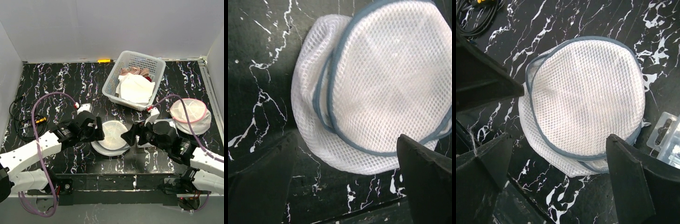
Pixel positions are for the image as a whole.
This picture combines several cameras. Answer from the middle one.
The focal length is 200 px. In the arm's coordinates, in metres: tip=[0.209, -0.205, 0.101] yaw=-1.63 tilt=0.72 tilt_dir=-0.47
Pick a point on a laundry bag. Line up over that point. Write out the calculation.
Laundry bag: at (388, 79)
Where the gripper would land: (334, 125)
Error right in the image ≈ 0.062 m
Error up in the image ≈ 0.039 m
Image right, in the arm's axes = (cos(yaw), sin(yaw)) = (cos(-1.63), sin(-1.63)) = (-0.059, -0.998)
Image up, in the arm's axes = (-sin(yaw), cos(yaw)) = (0.998, -0.059)
Move = error right × image right + error up × image up = 0.062 × (-0.059, -0.998) + 0.039 × (0.998, -0.059) = (0.035, -0.064) m
New position = tip + move = (0.209, -0.205) + (0.035, -0.064) = (0.244, -0.269) m
Length of the move = √(0.035² + (-0.064)²) = 0.073 m
Lined up before the move (within 0.02 m)? 0.073 ≥ 0.02, so no
